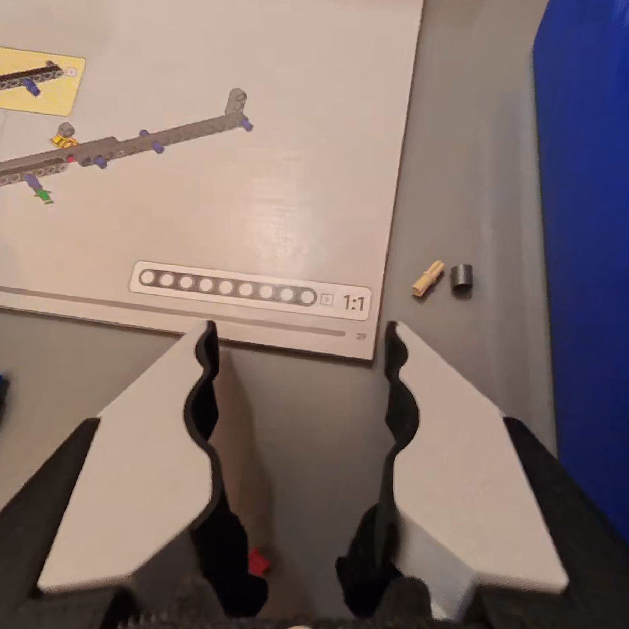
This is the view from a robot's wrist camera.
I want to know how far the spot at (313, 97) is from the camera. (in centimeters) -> 19.2 centimetres
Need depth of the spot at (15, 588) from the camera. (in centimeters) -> 5.5 centimetres
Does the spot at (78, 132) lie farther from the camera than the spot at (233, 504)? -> yes
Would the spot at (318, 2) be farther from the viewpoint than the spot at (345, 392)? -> yes
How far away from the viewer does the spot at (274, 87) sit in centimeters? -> 19.5 centimetres
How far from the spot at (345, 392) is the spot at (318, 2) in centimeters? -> 17.8 centimetres
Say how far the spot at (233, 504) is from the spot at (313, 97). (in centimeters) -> 16.9 centimetres
